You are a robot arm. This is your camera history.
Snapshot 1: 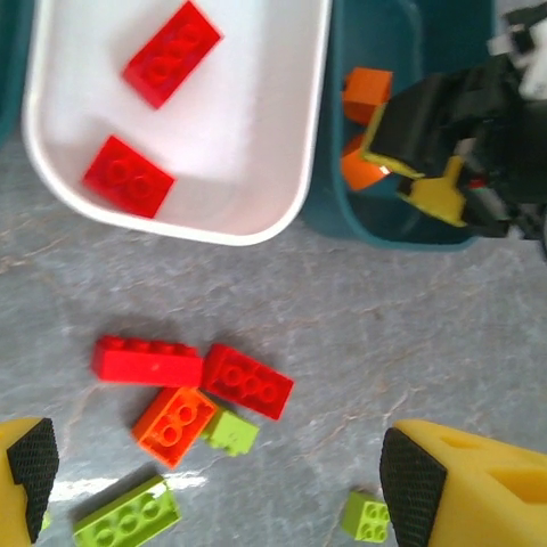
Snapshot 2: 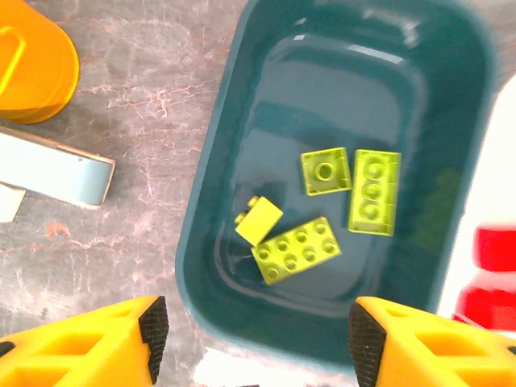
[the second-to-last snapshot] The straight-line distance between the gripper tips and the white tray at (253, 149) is twenty-seven centimetres.
